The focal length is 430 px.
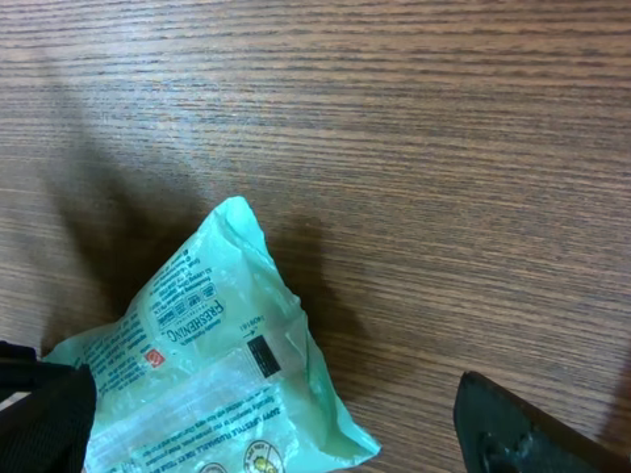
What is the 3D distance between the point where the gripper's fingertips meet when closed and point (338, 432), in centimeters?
4.4

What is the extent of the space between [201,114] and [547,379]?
0.137 m

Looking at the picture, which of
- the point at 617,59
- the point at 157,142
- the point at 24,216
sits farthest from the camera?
the point at 24,216

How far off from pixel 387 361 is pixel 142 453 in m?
0.086

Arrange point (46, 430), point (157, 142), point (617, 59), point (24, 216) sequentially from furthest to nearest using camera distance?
point (24, 216) > point (157, 142) > point (617, 59) > point (46, 430)

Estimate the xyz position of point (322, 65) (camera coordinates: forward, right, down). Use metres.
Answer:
(0.137, 0.002, -0.055)

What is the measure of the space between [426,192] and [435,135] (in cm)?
1.7

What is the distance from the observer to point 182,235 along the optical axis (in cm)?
15.5

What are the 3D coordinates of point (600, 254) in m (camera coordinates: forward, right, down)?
(0.122, 0.076, 0.005)

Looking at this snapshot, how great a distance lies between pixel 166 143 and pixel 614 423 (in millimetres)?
164

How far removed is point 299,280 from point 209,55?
8.5 centimetres

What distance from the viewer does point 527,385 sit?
129mm

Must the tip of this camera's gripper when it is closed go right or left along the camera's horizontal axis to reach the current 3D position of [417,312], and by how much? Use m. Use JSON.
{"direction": "right", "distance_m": 0.041}

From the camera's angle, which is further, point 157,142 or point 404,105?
point 157,142

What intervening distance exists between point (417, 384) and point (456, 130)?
0.078 meters

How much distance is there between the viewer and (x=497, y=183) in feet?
0.415

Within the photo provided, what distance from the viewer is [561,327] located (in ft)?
0.411

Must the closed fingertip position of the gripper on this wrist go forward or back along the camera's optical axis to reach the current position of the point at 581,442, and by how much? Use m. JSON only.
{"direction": "back", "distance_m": 0.026}

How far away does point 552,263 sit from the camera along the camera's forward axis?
4.91 inches

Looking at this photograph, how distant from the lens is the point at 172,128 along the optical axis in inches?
6.01

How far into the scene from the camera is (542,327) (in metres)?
0.127

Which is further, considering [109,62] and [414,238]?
[109,62]

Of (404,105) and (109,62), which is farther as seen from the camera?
(109,62)

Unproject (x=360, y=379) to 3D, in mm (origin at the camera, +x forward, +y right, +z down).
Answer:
(142, 15, 47)

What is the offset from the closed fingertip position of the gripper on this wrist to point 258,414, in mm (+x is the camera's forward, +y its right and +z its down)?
(29, -7, 17)

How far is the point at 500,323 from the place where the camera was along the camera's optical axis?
12.9 centimetres

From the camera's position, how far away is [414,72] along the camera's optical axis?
0.426 ft
